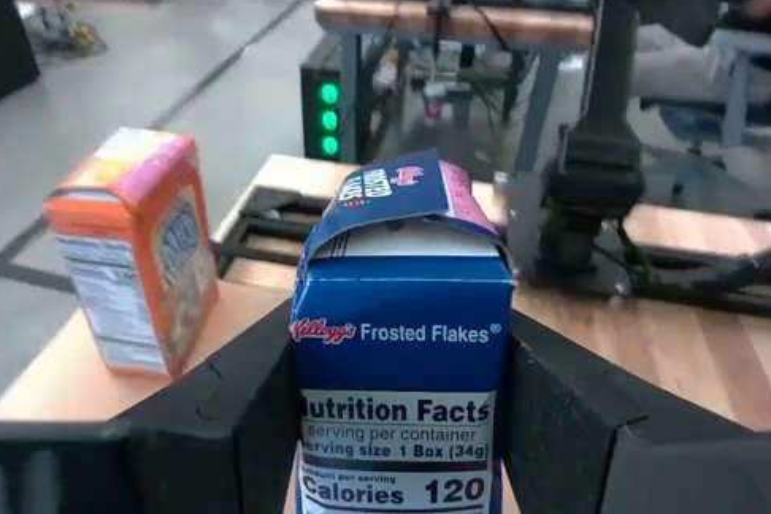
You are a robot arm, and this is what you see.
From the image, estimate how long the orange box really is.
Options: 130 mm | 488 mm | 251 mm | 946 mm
130 mm
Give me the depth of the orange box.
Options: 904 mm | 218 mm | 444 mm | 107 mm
218 mm
